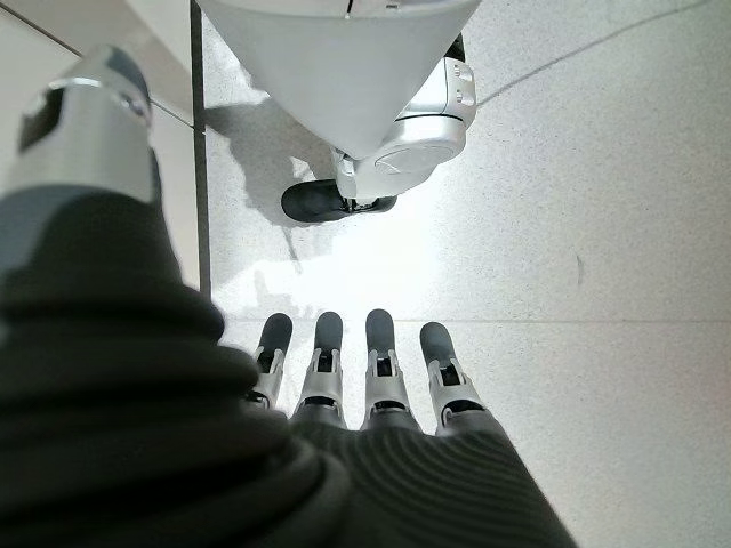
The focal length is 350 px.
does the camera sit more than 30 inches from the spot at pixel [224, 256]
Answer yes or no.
no

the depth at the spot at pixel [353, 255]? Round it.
~23 inches

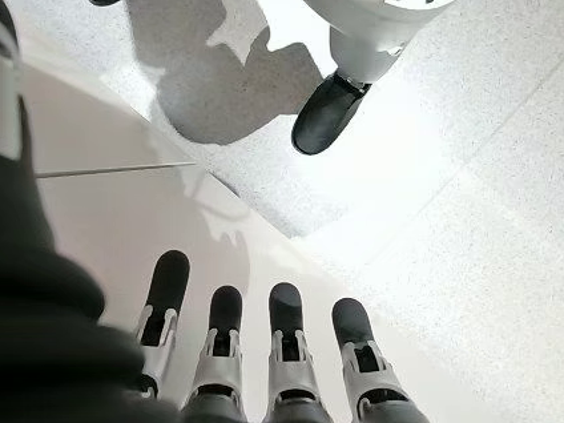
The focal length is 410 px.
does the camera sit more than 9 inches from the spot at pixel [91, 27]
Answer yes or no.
yes

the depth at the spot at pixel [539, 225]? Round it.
~26 inches

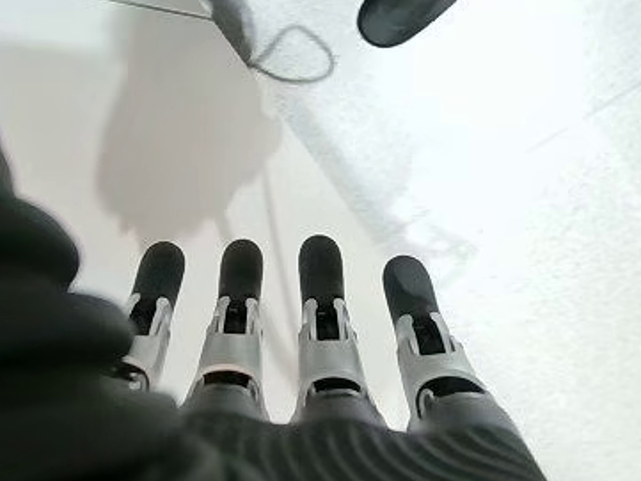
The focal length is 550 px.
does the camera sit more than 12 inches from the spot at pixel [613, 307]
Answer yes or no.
yes

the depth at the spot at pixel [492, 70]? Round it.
~22 inches

